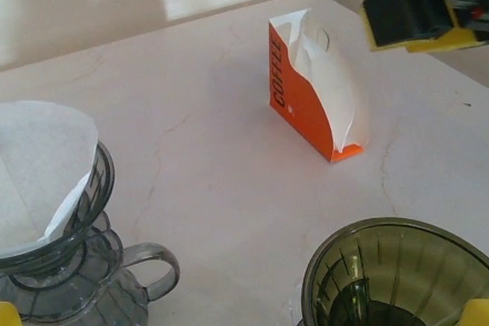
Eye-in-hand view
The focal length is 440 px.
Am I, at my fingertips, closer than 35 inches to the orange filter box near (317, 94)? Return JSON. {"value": true}
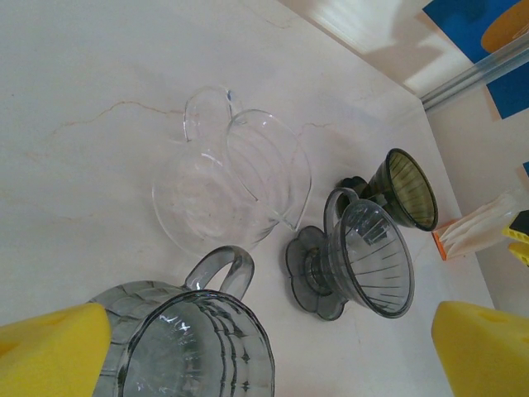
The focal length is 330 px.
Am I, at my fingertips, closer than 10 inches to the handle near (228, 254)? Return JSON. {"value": true}
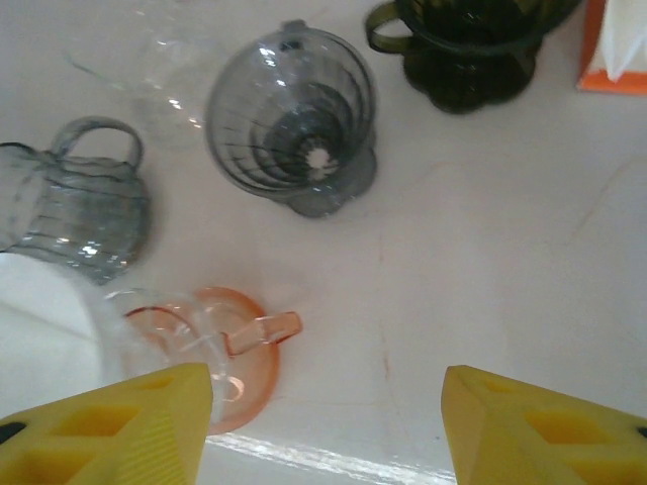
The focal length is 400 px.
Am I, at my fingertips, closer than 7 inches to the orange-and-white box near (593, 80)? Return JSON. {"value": false}
